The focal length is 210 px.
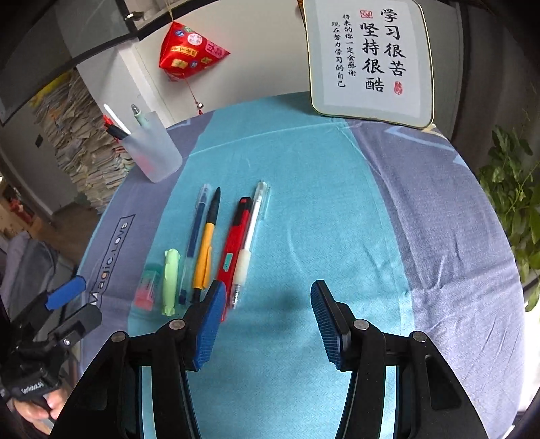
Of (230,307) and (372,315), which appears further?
(230,307)

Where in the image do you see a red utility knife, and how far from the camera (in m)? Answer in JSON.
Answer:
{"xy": [234, 239], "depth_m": 0.181}

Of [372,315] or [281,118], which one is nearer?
[372,315]

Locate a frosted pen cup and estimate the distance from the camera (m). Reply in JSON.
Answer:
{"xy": [152, 148], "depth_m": 0.250}

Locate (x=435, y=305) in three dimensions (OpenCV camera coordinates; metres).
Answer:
(0.122, 0.054, 0.108)

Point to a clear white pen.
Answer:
[251,230]

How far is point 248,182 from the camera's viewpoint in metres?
0.231

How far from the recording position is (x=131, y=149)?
0.786 ft

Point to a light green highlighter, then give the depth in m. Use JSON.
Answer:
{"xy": [170, 280], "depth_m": 0.170}

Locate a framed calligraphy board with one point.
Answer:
(367, 57)

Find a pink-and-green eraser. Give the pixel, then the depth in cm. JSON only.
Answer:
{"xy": [148, 287], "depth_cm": 17.0}

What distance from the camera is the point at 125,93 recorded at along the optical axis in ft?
1.543

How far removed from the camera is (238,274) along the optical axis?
0.161 metres

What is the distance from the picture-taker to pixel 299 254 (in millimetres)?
166

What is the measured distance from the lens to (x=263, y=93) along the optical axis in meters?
0.551

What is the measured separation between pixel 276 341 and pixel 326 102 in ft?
1.030

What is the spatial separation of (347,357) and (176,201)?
251 mm

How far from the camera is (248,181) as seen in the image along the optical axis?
23.2 cm

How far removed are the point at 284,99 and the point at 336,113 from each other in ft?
0.468

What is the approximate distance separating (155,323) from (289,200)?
175 mm

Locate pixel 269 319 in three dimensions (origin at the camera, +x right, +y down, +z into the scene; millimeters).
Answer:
(1, 64, 141)

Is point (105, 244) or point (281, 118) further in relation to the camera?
point (281, 118)

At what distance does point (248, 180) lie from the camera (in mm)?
234
